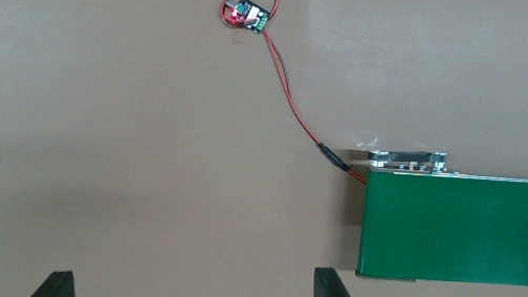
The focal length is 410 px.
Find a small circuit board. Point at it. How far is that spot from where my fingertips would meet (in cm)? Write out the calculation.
Where the fingertips would meet: at (196, 279), depth ~ 16.4 cm
Small circuit board: at (245, 13), depth ~ 58.4 cm
Forward = object depth - fingertip depth = 58.4 - 16.4 = 42.0 cm
Right of the fingertips ~ 4.4 cm
Down from the fingertips ~ -22.3 cm
Distance = sqrt(forward**2 + right**2 + down**2) = sqrt(42.0**2 + 4.4**2 + (-22.3)**2) = 47.8 cm
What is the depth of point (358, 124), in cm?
61.1
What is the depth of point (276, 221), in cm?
62.4
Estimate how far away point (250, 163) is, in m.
0.61
